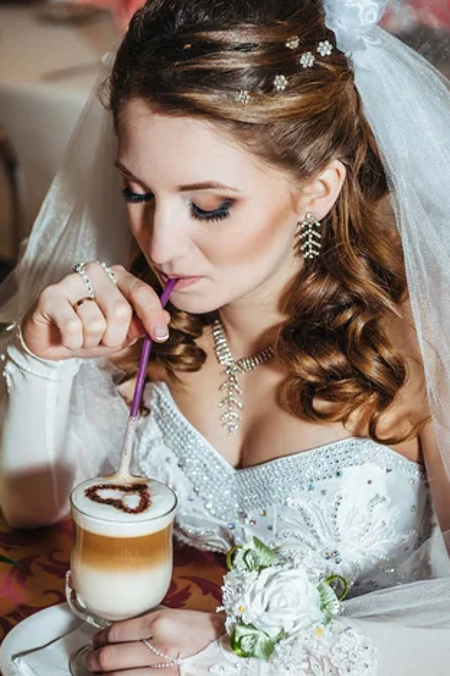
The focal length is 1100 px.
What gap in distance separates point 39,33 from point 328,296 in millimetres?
3130

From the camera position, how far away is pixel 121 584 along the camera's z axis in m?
1.36

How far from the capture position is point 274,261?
1.64 m

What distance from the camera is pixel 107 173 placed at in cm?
193

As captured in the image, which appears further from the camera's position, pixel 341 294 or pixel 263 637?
pixel 341 294

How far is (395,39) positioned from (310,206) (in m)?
0.29

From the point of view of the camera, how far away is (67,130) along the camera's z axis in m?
3.94

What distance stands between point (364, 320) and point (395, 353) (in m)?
0.07

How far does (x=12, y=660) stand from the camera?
1408 mm

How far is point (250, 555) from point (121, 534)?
0.16m

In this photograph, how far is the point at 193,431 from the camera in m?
1.87

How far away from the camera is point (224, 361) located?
1910 mm

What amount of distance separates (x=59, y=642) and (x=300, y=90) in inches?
32.5

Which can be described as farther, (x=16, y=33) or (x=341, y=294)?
(x=16, y=33)

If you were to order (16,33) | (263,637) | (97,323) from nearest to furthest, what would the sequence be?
(263,637) < (97,323) < (16,33)

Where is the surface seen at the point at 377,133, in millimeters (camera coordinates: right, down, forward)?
(224, -302, 1616)

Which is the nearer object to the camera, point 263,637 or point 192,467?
point 263,637

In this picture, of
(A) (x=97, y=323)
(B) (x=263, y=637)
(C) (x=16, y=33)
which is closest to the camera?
(B) (x=263, y=637)

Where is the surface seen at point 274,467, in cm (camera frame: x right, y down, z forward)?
(8, 21, 177)

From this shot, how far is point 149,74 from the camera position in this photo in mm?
1519

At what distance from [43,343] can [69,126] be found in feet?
7.75

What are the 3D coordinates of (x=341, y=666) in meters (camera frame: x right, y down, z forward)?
(0.14, 0.40, 1.34)

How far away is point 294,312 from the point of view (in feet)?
5.88
